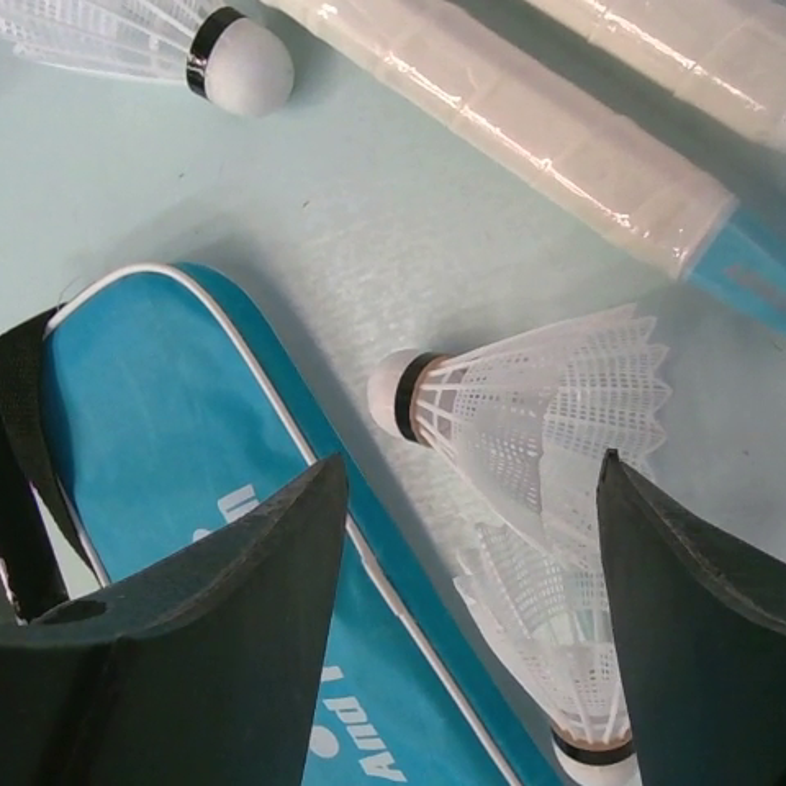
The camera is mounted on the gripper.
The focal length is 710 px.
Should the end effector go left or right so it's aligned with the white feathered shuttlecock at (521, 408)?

Right.

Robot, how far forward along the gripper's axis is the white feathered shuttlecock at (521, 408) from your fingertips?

1.2 inches.

